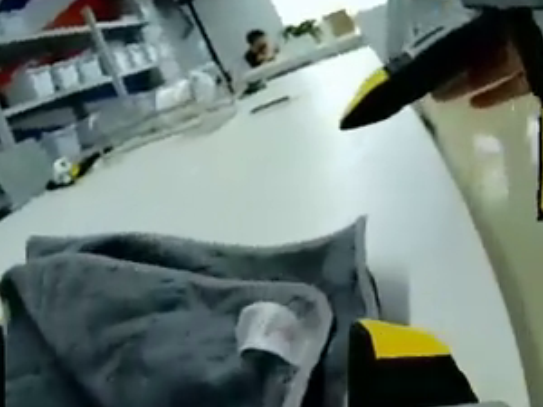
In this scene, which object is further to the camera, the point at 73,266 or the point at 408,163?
the point at 408,163

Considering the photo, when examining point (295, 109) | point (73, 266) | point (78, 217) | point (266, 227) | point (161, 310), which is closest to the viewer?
point (161, 310)

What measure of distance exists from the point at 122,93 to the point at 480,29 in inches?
144.96

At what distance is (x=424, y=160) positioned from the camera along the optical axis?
0.378 m

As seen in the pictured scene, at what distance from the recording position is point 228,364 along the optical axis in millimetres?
170

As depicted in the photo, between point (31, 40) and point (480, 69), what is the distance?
10.916 ft

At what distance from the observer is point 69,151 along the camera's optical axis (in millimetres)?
2753

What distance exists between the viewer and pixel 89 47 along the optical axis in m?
3.751

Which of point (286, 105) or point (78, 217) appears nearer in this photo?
point (78, 217)

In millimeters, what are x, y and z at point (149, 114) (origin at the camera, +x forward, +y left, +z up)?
(1120, 373, 273)

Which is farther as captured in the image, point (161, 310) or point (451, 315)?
point (161, 310)

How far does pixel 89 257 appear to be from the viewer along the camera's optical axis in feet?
0.866

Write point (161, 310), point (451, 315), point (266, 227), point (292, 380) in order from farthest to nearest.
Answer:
point (266, 227) → point (161, 310) → point (451, 315) → point (292, 380)

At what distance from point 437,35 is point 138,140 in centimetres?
118.8

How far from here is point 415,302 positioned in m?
0.213

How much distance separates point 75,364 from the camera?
0.635 ft

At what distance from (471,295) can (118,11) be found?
542.0cm

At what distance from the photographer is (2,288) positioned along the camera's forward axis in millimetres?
323

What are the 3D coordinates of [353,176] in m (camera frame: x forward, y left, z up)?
(0.413, -0.090, 0.028)

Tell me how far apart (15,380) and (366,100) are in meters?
0.324

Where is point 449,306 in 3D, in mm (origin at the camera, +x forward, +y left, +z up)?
(198, -104, -59)

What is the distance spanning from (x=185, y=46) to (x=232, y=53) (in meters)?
0.828

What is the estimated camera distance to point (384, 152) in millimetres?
439
